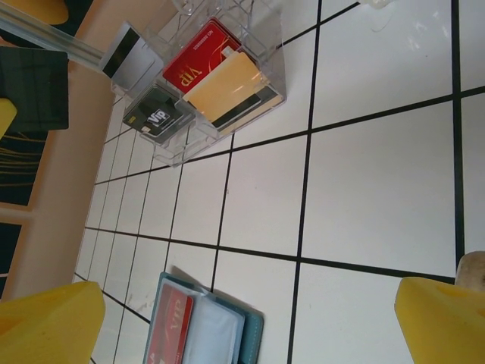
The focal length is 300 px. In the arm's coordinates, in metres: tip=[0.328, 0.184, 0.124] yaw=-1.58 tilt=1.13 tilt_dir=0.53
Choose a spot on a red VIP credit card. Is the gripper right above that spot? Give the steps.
Red VIP credit card: at (214, 43)
Where the gripper would land: (401, 303)
Offset right in the picture ≈ -0.080 m
Offset up in the picture ≈ 0.212 m
Picture right, in the arm's axes = (cos(yaw), sin(yaw)) = (cos(-1.58), sin(-1.58)) = (-0.009, -1.000)
Picture up, in the arm's axes = (-sin(yaw), cos(yaw)) = (1.000, -0.009)
Move = offset right * picture right + offset up * picture up = -0.080 * (-0.009, -1.000) + 0.212 * (1.000, -0.009) = (0.213, 0.078) m
Goal = tip + move = (0.328, 0.184) + (0.213, 0.078) = (0.541, 0.262) m
Distance to move = sqrt(0.213^2 + 0.078^2) = 0.227 m
Lined up (within 0.02 m)? 0.227 >= 0.02, so no
